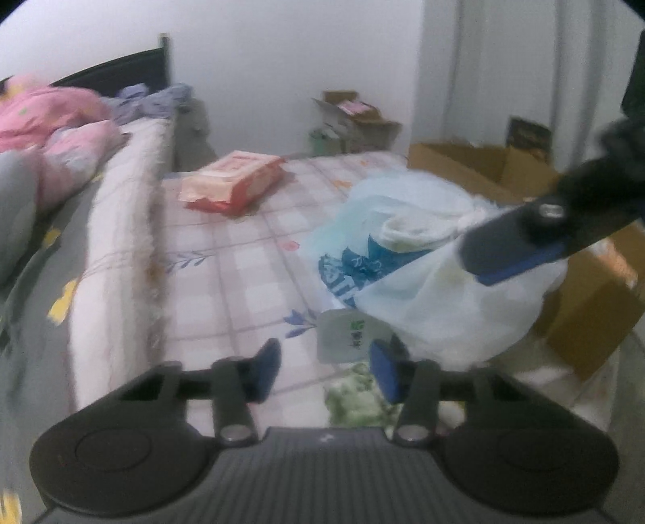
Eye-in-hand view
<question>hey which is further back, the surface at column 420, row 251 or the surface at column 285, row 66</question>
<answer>the surface at column 285, row 66</answer>
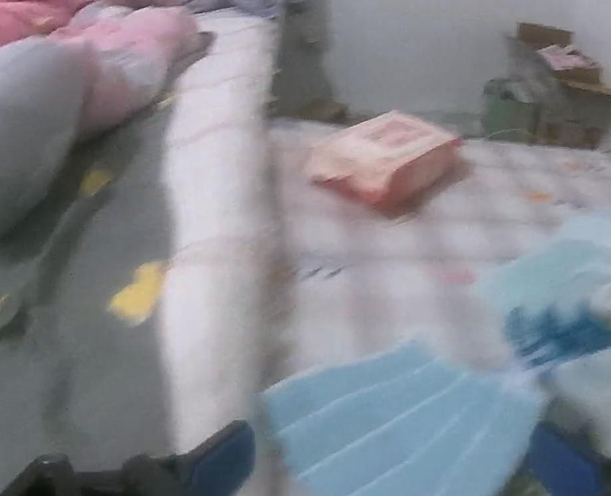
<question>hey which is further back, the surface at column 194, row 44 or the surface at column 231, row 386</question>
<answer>the surface at column 194, row 44</answer>
